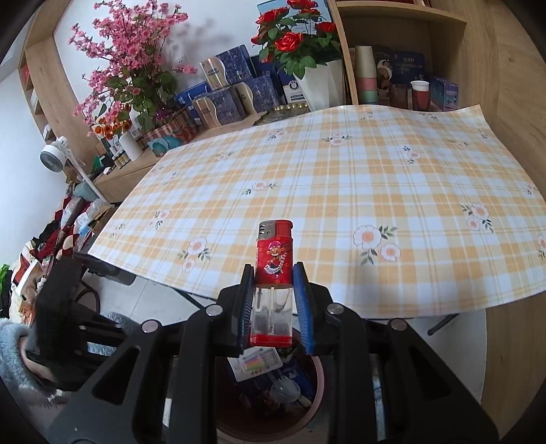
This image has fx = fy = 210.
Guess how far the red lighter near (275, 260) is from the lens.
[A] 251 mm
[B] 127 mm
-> B
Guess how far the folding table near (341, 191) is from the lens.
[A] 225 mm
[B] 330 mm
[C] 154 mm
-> B
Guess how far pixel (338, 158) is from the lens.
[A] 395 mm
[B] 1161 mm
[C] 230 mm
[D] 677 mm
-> A
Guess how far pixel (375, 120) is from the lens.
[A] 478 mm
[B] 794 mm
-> A
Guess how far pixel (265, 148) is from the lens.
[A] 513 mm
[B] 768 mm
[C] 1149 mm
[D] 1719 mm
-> A
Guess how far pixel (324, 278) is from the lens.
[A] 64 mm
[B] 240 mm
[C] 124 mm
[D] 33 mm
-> B
